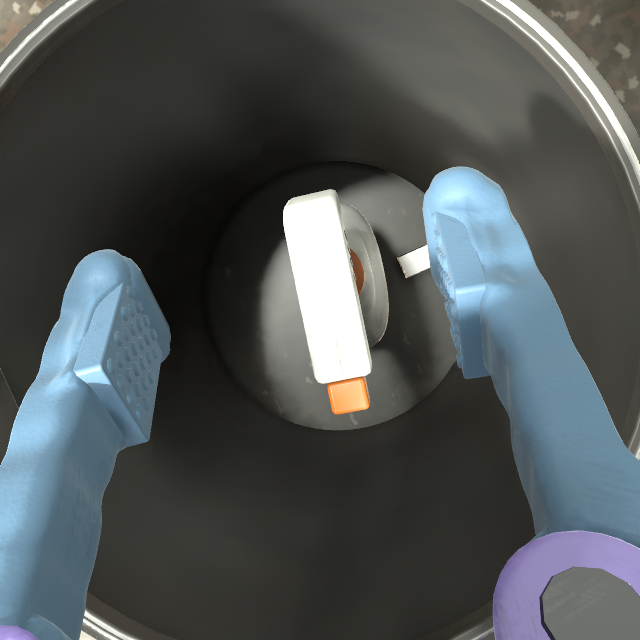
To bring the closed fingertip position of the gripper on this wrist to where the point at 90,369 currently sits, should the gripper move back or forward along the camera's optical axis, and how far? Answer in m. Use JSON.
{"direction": "back", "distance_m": 0.032}

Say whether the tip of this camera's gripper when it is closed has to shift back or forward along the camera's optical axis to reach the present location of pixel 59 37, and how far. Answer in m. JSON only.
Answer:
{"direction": "forward", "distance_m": 0.051}

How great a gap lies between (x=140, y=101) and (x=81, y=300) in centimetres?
16.4

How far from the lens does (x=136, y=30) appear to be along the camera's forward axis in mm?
207

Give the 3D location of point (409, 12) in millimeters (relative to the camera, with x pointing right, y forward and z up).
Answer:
(31, 202, 108)

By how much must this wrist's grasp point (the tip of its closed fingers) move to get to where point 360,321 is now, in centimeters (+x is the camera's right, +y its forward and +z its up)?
(2.4, 9.9, -1.3)

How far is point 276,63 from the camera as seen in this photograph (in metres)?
0.270

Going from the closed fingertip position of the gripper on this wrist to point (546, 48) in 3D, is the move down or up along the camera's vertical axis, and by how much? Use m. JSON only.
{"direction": "up", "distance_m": 0.068}

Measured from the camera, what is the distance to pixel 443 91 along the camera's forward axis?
0.256 meters

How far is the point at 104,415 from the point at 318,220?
145 millimetres

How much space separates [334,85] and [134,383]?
233mm

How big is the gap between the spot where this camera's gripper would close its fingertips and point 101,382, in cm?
5.0

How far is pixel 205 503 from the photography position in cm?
30.4

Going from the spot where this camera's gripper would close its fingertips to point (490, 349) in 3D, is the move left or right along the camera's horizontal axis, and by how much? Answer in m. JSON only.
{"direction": "right", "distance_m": 0.036}

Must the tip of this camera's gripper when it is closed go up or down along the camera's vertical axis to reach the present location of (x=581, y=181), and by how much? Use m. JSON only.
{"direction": "up", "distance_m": 0.037}

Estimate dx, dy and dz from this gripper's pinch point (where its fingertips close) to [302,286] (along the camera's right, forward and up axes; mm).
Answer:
(0, 100, 1)

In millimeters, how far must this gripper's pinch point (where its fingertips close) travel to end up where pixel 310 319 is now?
101

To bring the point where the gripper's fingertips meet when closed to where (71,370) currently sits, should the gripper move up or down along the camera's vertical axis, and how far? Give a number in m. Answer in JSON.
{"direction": "down", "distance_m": 0.021}

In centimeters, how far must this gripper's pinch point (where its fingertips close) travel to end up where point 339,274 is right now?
10.0

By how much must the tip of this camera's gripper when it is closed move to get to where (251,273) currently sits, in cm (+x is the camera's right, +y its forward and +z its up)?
(-5.3, 37.0, 2.9)
